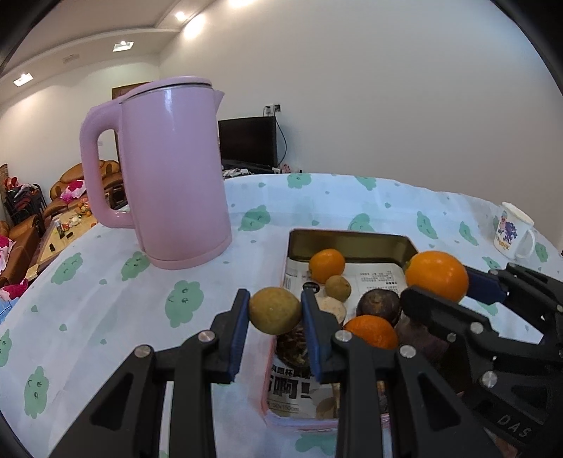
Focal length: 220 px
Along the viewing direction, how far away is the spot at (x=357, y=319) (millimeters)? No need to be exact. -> 144
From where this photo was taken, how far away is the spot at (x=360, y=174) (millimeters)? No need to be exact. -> 1357
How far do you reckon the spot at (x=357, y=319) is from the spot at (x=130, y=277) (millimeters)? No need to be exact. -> 265
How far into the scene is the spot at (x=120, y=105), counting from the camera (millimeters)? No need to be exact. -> 153
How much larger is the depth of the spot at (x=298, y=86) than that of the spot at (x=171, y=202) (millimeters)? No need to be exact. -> 1132
